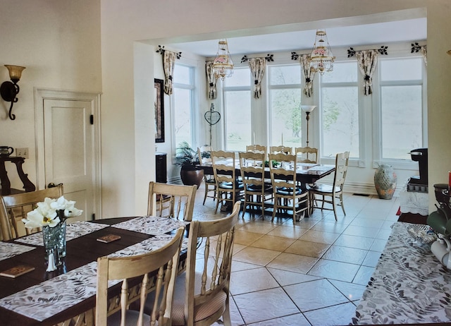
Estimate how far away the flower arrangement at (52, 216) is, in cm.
185.6
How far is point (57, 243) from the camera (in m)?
1.886
